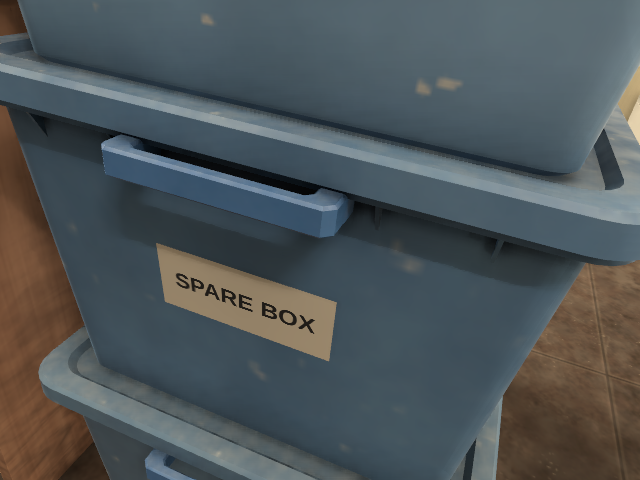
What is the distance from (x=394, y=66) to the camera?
0.21 metres

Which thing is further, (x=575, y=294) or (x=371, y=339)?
(x=575, y=294)

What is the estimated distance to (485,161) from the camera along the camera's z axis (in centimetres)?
22.2

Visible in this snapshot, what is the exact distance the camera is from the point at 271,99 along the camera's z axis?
24.3 centimetres

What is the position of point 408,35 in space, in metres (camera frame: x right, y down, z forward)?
(0.036, -0.084, 0.202)

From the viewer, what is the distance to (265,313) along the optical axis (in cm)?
30.1

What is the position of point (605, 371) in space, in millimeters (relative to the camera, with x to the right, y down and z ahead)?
(496, 228, 853)

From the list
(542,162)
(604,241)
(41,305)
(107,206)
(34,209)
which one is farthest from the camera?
(41,305)

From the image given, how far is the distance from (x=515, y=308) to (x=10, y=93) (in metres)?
0.28

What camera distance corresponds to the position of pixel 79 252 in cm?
34.2

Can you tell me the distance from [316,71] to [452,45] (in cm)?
6.2

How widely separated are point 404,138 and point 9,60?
0.703 ft

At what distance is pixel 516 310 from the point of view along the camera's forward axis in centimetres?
23.3

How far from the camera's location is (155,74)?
0.26 m

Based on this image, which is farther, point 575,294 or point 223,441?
point 575,294

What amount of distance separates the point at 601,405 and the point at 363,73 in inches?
31.06

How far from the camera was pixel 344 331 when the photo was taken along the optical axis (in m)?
0.28

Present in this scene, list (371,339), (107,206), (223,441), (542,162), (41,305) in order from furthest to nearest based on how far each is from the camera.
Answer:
(41,305) > (223,441) > (107,206) > (371,339) > (542,162)

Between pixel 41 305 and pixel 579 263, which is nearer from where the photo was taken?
pixel 579 263

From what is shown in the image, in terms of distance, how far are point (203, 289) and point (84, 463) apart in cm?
44.9

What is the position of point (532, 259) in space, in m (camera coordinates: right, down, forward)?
(0.093, 0.009, 0.216)

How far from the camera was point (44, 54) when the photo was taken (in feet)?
0.93

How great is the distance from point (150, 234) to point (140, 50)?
0.352ft
